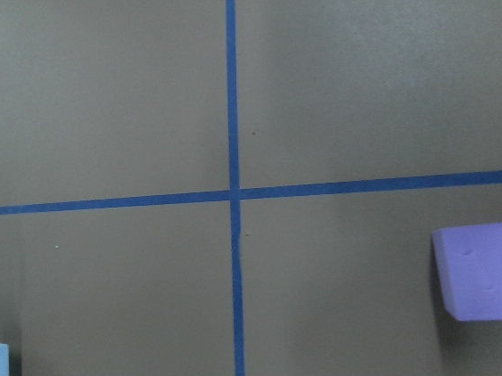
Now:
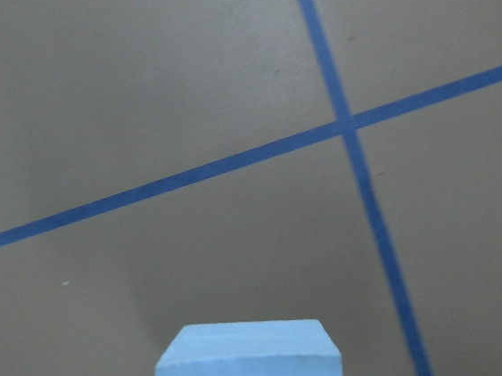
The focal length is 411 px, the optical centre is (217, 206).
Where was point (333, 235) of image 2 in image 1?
[206, 268]
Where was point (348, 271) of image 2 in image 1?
[209, 294]
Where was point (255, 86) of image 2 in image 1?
[185, 154]
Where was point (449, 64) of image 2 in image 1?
[316, 166]
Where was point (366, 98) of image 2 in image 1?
[252, 178]
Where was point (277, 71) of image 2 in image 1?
[201, 146]
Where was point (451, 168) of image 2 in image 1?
[294, 243]
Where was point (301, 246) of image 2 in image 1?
[186, 269]
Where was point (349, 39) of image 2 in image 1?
[253, 133]
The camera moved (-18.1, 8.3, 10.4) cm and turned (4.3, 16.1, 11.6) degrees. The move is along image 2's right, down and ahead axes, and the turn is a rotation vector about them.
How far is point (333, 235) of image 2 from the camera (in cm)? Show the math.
In image 1: (206, 268)
Lens distortion: small
Without the rotation = (206, 268) rotated by (-4.3, -16.1, -11.6) degrees = (103, 317)
Disparity in x = 103 - 333 = -230 px
Pixels from centre = 103 - 217 = -114 px
Depth = (focal length * move right - pixels from centre * move ahead) / disparity = (411 * (-18.1) - (-114) * 10.4) / (-230) = (-7439.1 - (-1185.6)) / (-230) = -6253.5 / (-230) = 27.2 cm
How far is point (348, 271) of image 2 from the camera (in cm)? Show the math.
In image 1: (209, 294)
Lens distortion: small
Without the rotation = (209, 294) rotated by (-4.3, -16.1, -11.6) degrees = (112, 343)
Disparity in x = 112 - 348 = -236 px
Pixels from centre = 112 - 217 = -105 px
Depth = (focal length * move right - pixels from centre * move ahead) / disparity = (411 * (-18.1) - (-105) * 10.4) / (-236) = (-7439.1 - (-1092)) / (-236) = -6347.1 / (-236) = 26.9 cm
